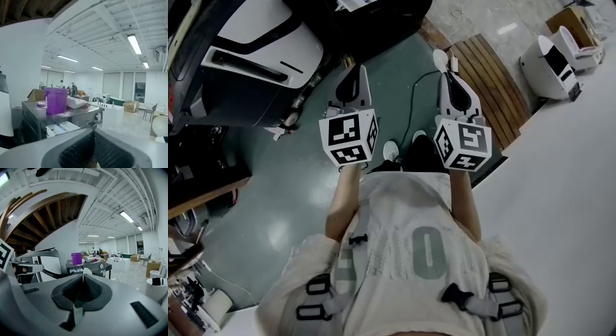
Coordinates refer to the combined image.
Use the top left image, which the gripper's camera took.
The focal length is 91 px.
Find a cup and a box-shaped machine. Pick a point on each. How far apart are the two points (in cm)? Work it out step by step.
Cup: pixel (56, 100), depth ≈ 55.8 cm
Box-shaped machine: pixel (77, 120), depth ≈ 58.7 cm
Difference in the image plane ≈ 18.6 cm
Depth difference = 58.7 - 55.8 = 2.9 cm
Straight-line distance = √(difference in the image plane² + depth difference²) = √(18.6² + 2.9²) = 18.8 cm
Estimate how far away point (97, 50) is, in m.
3.696
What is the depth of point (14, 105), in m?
1.074
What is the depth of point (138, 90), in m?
4.961
